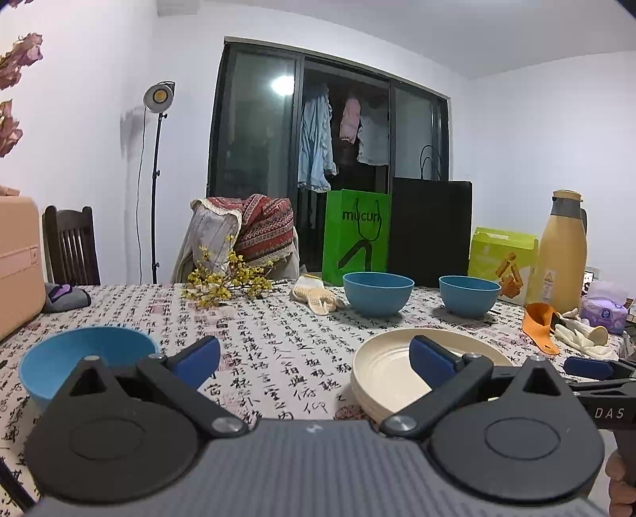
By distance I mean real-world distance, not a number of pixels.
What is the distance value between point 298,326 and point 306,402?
235 millimetres

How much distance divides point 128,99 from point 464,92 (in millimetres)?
3450

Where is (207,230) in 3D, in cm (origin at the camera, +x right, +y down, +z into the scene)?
(-45.7, -14.3, 119.8)

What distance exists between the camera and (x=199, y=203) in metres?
1.321

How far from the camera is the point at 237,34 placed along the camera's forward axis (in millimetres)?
1830

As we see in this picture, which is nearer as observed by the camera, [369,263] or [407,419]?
[407,419]

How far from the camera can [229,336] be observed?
1.544ft

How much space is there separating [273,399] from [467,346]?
0.266 m

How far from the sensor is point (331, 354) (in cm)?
42.8

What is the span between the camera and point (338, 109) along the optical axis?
2927 mm

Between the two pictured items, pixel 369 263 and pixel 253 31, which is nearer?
pixel 369 263

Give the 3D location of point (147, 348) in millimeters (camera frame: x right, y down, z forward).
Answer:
(-173, 86, 264)

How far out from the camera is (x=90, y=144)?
1.001m

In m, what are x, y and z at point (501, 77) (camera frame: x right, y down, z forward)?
(2.148, -2.164, 2.416)

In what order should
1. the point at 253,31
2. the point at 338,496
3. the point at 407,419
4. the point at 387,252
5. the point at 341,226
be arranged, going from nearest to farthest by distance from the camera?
1. the point at 338,496
2. the point at 407,419
3. the point at 341,226
4. the point at 387,252
5. the point at 253,31

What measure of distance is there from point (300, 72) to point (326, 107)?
69.9 centimetres

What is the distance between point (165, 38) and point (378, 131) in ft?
8.181

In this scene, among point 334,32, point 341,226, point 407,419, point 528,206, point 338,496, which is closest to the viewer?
point 338,496

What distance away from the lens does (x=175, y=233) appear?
1.855 meters

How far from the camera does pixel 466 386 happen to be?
0.241ft

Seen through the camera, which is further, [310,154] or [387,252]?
[310,154]

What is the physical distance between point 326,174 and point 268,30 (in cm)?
159.7

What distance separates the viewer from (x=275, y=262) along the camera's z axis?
4.661 ft
